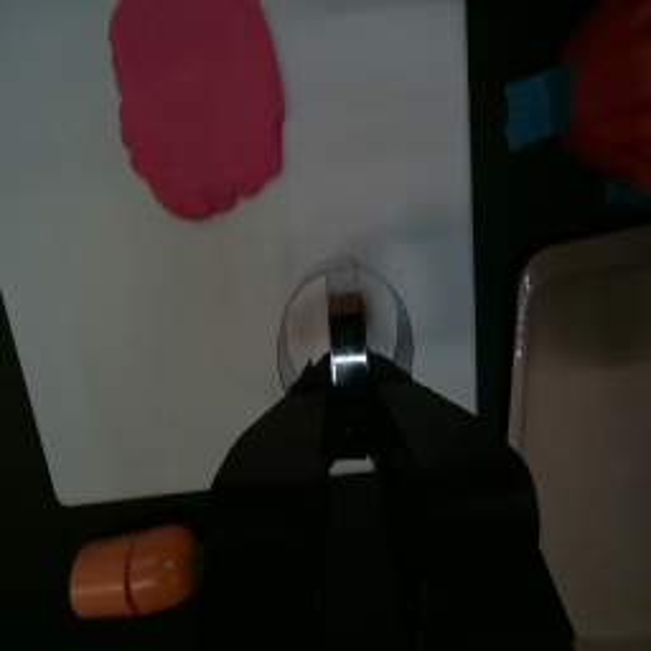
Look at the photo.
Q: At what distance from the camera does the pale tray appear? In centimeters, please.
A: 22.6 cm
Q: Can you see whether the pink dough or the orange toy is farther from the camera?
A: The orange toy
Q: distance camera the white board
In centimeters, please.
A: 20.5 cm
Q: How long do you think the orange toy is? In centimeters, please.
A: 7.8 cm
